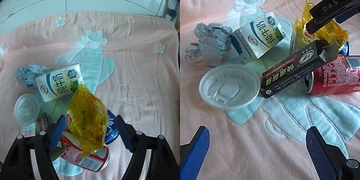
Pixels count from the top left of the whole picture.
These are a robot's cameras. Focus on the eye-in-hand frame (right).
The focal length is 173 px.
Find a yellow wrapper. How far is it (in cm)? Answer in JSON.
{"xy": [333, 32], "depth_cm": 25.4}
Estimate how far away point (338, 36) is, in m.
0.253
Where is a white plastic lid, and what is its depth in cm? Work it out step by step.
Location: (228, 88)
Opposite edges: (198, 87), (259, 87)
Apparent size = 259 - 198 = 61 px
Real size ≈ 9.7 cm
Depth = focal length * real size / apparent size = 173 * 9.7 / 61 = 27.5 cm
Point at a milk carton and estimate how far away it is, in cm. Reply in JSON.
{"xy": [259, 36], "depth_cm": 30.6}
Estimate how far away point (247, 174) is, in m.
0.182
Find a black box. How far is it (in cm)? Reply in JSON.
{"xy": [292, 70], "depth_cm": 22.9}
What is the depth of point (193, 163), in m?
0.085
